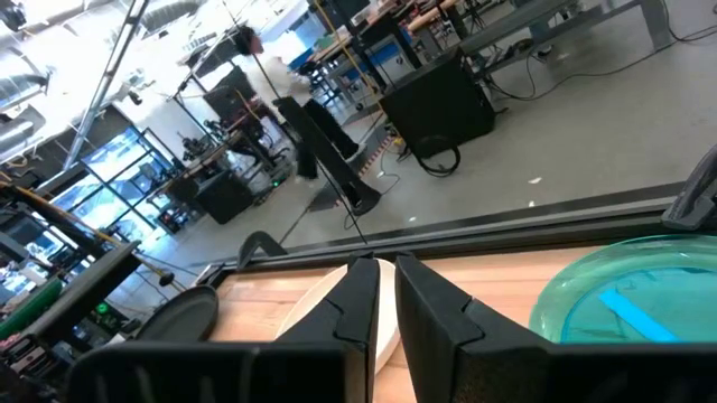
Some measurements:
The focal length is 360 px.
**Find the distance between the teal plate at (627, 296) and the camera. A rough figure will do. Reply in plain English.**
The teal plate at (627, 296) sits about 25 cm away.

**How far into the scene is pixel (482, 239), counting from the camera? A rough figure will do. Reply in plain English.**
It's 37 cm away.

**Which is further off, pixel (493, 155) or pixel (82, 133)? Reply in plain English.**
pixel (82, 133)

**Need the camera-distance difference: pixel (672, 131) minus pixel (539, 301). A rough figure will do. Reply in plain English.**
Pixel (672, 131) is 122 cm farther back.

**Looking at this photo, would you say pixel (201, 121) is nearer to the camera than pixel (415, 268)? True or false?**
false

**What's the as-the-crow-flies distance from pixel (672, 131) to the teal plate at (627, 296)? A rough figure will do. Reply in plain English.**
It's about 174 cm.

